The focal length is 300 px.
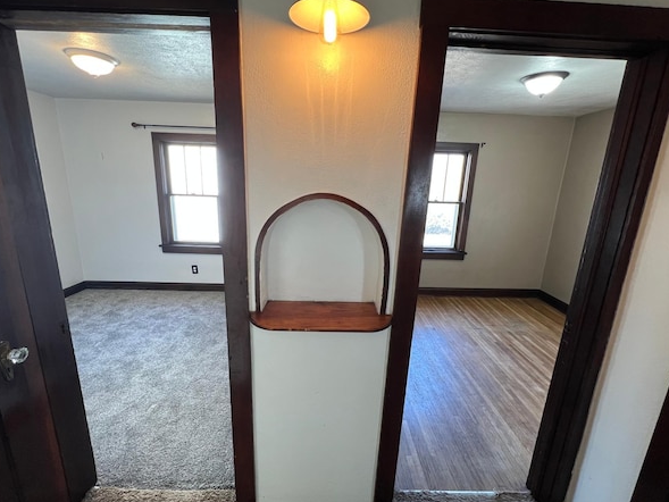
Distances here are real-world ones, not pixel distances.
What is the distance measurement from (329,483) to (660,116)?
1.93m

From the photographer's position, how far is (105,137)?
353 cm

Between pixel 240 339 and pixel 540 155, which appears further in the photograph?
pixel 540 155

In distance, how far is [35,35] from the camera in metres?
1.84

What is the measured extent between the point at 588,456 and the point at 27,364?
2282mm

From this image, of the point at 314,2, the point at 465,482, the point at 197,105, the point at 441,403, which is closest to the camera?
the point at 314,2

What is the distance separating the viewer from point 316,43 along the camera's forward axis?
942 millimetres

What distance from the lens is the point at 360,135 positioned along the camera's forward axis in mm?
1013

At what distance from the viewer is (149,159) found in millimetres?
3617

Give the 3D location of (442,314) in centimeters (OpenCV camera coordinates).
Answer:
(133, 77, 362)

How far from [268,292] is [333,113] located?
749mm

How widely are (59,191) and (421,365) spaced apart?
4.46m

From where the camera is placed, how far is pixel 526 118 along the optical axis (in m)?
3.62

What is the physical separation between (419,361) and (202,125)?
351cm

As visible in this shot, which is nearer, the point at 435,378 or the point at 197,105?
the point at 435,378

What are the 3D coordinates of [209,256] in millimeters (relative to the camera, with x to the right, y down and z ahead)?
(-1651, 67, 3927)

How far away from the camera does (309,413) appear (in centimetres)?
126

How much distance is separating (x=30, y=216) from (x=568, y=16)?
1.98 meters

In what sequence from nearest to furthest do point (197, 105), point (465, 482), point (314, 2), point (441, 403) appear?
point (314, 2) < point (465, 482) < point (441, 403) < point (197, 105)

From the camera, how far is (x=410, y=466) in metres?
1.66

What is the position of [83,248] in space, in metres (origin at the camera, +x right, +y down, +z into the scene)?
(-3.23, -0.04, 3.84)

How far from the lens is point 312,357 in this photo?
119cm

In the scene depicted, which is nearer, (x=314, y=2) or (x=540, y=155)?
(x=314, y=2)
